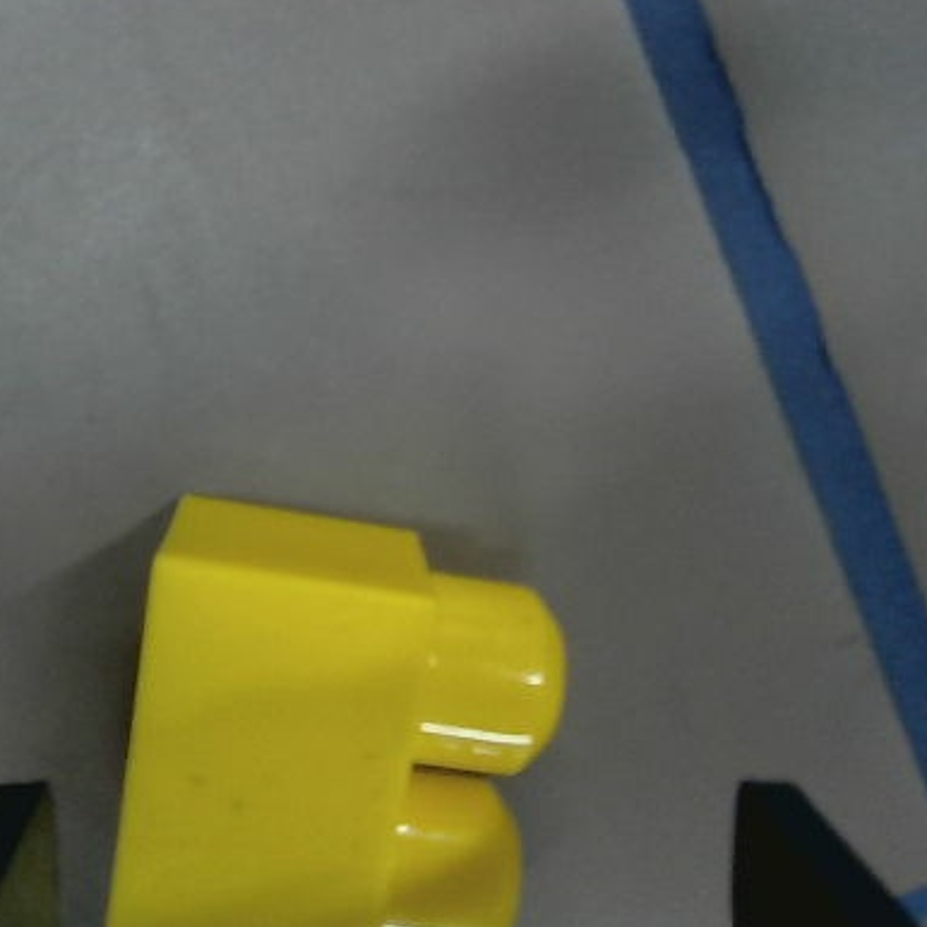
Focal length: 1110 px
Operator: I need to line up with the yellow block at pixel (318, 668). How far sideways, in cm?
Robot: Left by 1.2 cm.
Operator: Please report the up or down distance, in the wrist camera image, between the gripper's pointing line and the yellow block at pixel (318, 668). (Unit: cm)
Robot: Up by 2.3 cm.
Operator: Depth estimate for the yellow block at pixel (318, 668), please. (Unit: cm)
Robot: 14.8 cm.
